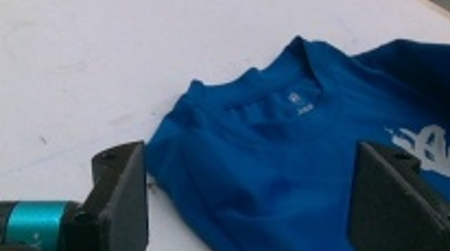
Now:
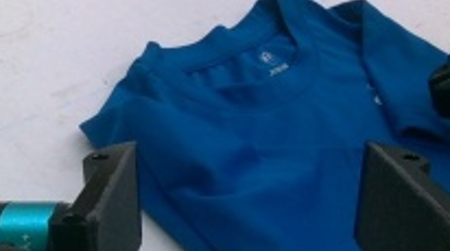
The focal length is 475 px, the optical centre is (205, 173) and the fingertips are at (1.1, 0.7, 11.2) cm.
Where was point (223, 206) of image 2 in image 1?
[263, 226]
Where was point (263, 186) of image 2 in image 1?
[296, 211]
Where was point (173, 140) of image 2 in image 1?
[221, 168]
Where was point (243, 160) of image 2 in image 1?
[277, 188]
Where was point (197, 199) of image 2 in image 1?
[240, 219]
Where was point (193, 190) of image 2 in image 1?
[236, 212]
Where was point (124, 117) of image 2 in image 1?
[179, 147]
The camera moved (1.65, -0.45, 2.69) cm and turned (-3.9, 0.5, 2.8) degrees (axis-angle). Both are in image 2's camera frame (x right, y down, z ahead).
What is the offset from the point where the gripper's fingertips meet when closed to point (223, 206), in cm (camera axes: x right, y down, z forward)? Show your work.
Match in image 1: (263, 226)
Lens distortion: small
Without the rotation = (263, 226) rotated by (3.9, -0.5, -2.8) degrees = (260, 191)
Shift in x = 260 - 223 = 37 px
Pixels from centre = 260 - 205 = 55 px
Depth = (focal length * move right - pixels from centre * move ahead) / shift = (475 * 1.65 - 55 * 2.69) / 37 = (783.75 - 147.95) / 37 = 635.8 / 37 = 17.2 cm
Right of the camera = (x - centre x) * depth / focal length = (223 - 205) * 17.2 / 475 = 0.7 cm
Down from the camera = (y - centre y) * depth / focal length = (206 - 173) * 17.2 / 475 = 1.2 cm
From the fingertips = (right, down, depth) - fingertips = (0.7, 1.2, 17.2) - (1.1, 0.7, 11.2) = (-0.4, 0.5, 6.0) cm
Between the fingers? no
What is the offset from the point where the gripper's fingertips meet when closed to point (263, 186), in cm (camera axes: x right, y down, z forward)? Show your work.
Match in image 1: (296, 211)
Lens distortion: small
Without the rotation = (296, 211) rotated by (3.9, -0.5, -2.8) degrees = (292, 174)
Shift in x = 292 - 263 = 29 px
Pixels from centre = 292 - 205 = 87 px
Depth = (focal length * move right - pixels from centre * move ahead) / shift = (475 * 1.65 - 87 * 2.69) / 29 = (783.75 - 234.03) / 29 = 549.72 / 29 = 19.0 cm
Right of the camera = (x - centre x) * depth / focal length = (263 - 205) * 19.0 / 475 = 2.3 cm
Down from the camera = (y - centre y) * depth / focal length = (186 - 173) * 19.0 / 475 = 0.5 cm
From the fingertips = (right, down, depth) - fingertips = (2.3, 0.5, 19.0) - (1.1, 0.7, 11.2) = (1.2, -0.2, 7.8) cm
Between the fingers? no
